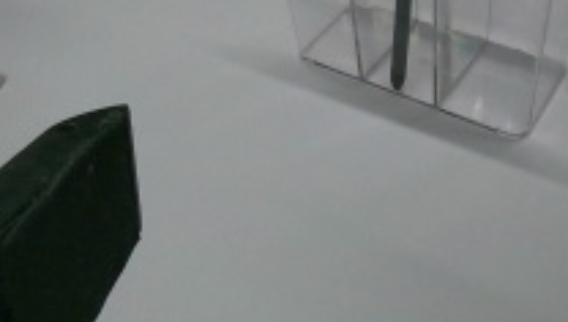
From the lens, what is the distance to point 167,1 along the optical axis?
37.5 centimetres

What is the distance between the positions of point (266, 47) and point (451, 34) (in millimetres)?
122

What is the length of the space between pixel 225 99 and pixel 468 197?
131mm

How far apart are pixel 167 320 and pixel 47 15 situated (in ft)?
0.809

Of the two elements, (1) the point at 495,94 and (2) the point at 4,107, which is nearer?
(1) the point at 495,94

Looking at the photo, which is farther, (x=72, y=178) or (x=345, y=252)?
(x=345, y=252)

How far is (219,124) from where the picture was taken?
0.958 feet

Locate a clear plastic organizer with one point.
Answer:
[498, 25]

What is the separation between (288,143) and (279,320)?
8.5cm

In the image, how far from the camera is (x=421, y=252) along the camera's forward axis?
0.227m

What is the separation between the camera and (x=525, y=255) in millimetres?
217

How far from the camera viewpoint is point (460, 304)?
0.690ft

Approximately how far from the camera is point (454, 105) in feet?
0.856

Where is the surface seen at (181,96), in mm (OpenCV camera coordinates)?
(-52, -34, 311)

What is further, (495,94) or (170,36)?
(170,36)

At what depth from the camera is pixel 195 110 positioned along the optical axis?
0.991ft

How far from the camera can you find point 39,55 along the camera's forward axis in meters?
0.357

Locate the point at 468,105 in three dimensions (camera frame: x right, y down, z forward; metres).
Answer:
(0.082, -0.025, 0.256)
